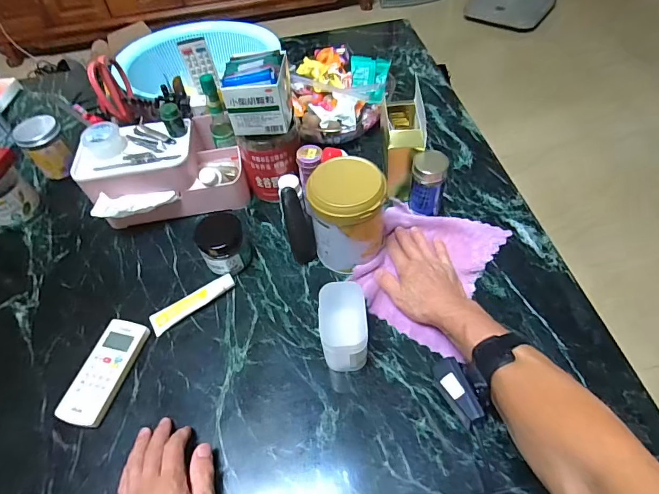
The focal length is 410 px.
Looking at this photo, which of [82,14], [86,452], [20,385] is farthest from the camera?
[82,14]

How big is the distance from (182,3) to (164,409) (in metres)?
2.138

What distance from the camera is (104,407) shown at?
0.504m

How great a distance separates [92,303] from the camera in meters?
0.608

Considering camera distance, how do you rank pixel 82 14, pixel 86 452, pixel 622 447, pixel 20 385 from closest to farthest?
pixel 622 447
pixel 86 452
pixel 20 385
pixel 82 14

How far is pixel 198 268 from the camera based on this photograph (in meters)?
0.632

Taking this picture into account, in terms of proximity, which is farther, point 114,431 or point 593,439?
point 114,431

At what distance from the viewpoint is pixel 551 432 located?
1.113ft

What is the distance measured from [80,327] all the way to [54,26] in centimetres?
210.7

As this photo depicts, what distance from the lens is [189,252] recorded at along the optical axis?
64.9cm

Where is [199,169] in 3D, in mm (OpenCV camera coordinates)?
(-211, -124, 659)

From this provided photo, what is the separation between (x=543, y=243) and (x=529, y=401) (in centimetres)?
31.8

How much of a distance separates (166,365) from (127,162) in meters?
0.316

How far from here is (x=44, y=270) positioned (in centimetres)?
65.0

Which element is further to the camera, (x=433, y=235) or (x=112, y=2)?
(x=112, y=2)

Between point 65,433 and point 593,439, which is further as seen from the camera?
point 65,433

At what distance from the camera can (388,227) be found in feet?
2.064

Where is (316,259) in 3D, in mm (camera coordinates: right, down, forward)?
(-19, 18, 622)

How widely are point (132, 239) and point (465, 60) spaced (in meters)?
2.128

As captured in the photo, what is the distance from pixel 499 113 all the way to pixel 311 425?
63.42 inches

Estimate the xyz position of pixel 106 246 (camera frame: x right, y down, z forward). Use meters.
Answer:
(-0.364, -0.001, 0.668)

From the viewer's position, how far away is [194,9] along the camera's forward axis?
2.062 meters

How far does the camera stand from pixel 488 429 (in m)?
0.463
